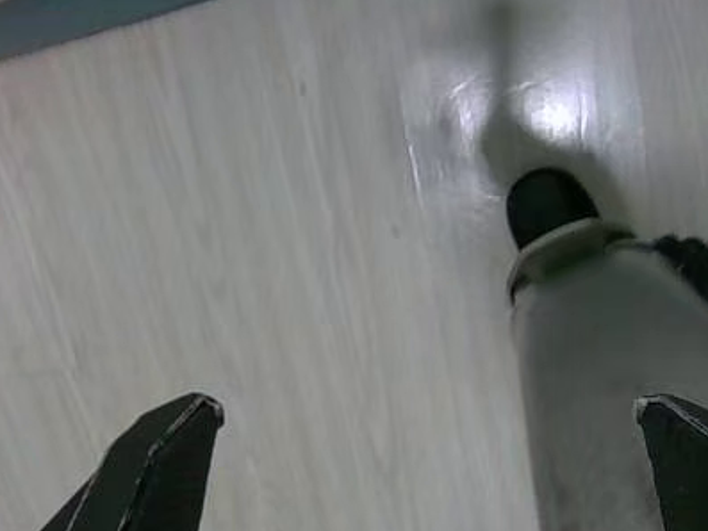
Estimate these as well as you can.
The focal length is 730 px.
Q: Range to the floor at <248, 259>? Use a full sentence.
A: The distance from the camera to the floor at <248, 259> comes out to 0.663 m.
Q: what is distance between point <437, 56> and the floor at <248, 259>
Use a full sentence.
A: The floor at <248, 259> lies at a distance from point <437, 56> of about 0.241 m.
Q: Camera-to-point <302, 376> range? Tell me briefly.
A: The depth of point <302, 376> is 0.678 m.
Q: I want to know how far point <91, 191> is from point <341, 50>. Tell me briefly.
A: Going straight from point <91, 191> to point <341, 50> covers 0.266 m.
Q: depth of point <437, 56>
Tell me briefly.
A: Point <437, 56> has a depth from the camera of 0.594 m.
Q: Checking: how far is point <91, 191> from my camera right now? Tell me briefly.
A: Point <91, 191> is at a depth of 0.682 m.
